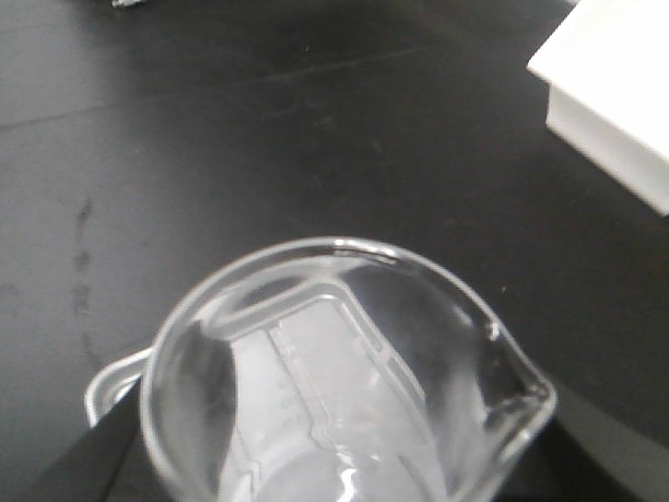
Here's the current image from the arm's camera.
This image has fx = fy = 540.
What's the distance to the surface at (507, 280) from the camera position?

Approx. 35.5 cm

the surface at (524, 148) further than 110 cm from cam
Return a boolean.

False

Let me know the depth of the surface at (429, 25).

Approx. 62.6 cm

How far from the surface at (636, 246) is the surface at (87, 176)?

Approx. 41.0 cm

